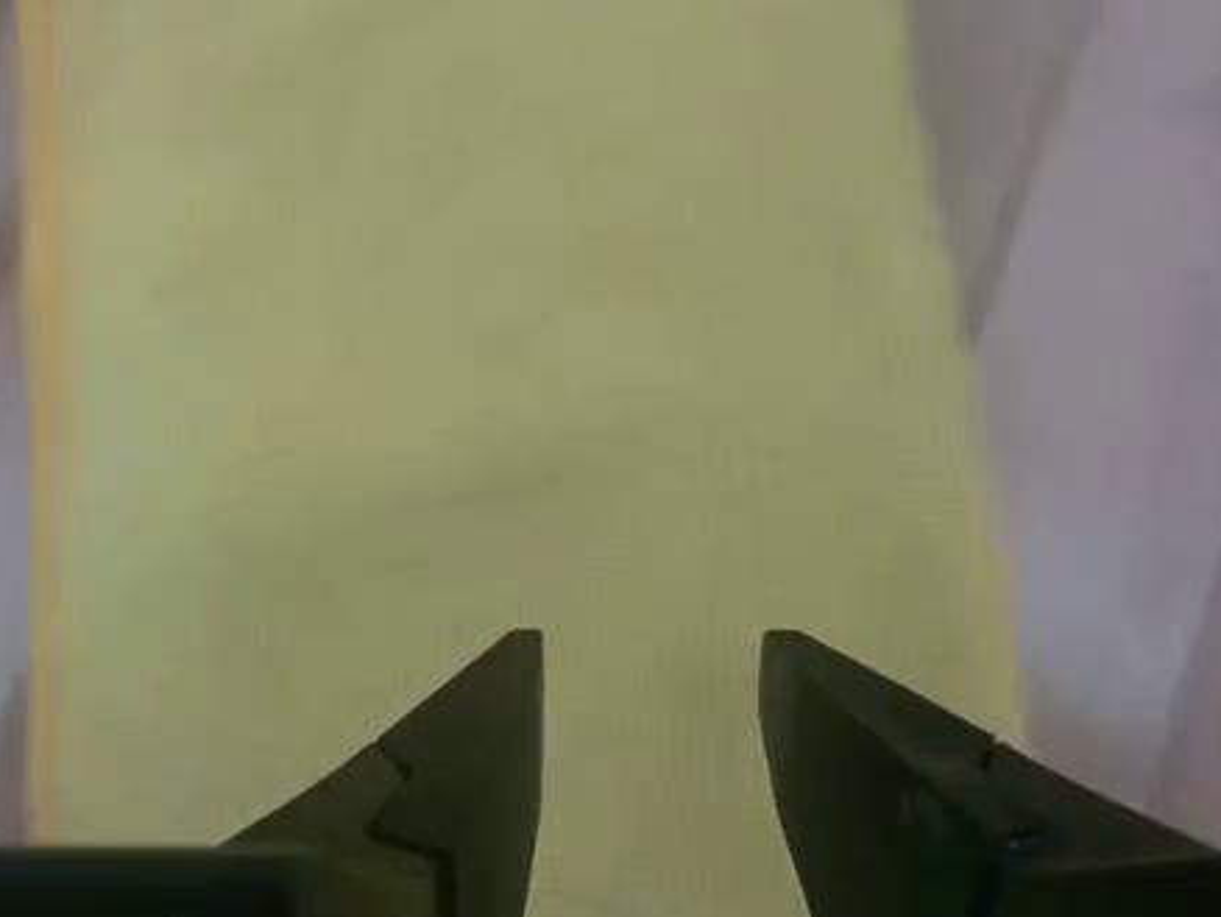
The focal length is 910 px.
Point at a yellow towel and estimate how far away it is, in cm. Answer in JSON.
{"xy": [497, 358], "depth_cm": 15.2}
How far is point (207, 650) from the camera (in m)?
0.152
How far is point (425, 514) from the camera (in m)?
0.150
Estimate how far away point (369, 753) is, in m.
0.072
